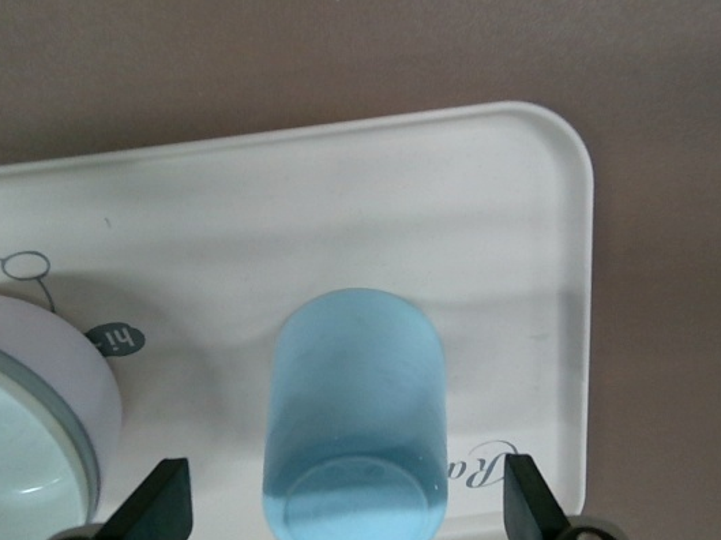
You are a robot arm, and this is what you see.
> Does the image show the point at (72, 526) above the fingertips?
no
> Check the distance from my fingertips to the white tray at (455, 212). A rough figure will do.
about 10 cm
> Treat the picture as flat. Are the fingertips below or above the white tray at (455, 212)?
below
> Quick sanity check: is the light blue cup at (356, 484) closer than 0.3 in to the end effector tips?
no
